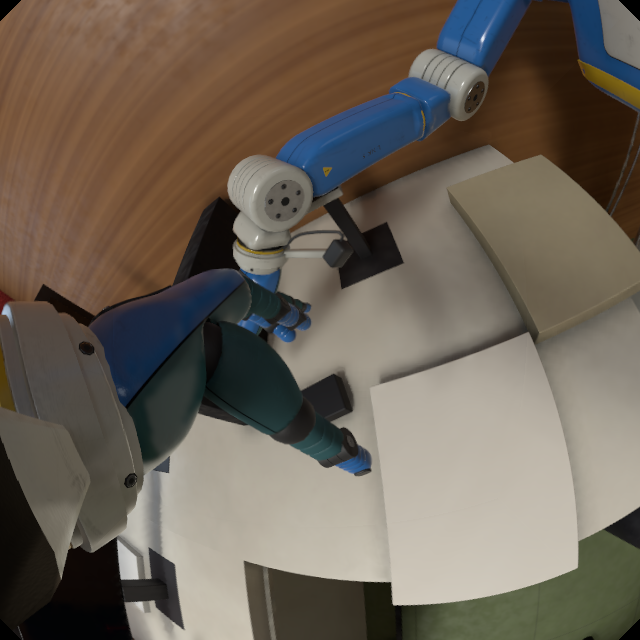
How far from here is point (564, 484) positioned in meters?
0.15

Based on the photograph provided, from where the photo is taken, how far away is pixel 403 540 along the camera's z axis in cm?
21.5

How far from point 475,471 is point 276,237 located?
1.072ft

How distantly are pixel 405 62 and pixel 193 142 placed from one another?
0.47m

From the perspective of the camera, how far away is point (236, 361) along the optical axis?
0.08 meters

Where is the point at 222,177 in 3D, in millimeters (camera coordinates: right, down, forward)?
(-226, -331, 522)

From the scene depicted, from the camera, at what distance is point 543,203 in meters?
0.29

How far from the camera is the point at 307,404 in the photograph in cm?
10.6

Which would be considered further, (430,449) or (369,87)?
(369,87)

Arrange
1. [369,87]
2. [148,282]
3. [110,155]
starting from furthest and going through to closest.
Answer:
[148,282], [110,155], [369,87]

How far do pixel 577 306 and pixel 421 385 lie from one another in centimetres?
23.2

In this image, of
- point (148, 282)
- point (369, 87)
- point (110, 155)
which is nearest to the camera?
point (369, 87)

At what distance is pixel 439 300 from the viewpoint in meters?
0.37

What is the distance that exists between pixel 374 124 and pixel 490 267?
272 mm

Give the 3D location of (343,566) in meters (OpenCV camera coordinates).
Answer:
(0.033, 0.342, 0.251)

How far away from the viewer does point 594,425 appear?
0.566ft

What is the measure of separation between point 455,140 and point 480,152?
0.225ft

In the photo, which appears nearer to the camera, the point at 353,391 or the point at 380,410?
the point at 380,410

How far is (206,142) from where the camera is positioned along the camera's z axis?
44.2cm

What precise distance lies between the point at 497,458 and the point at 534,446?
0.04 meters

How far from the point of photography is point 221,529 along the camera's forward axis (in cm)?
37.1

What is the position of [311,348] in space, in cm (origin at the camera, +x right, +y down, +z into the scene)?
(-1.5, 5.0, 46.4)

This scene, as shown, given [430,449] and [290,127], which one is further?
[290,127]
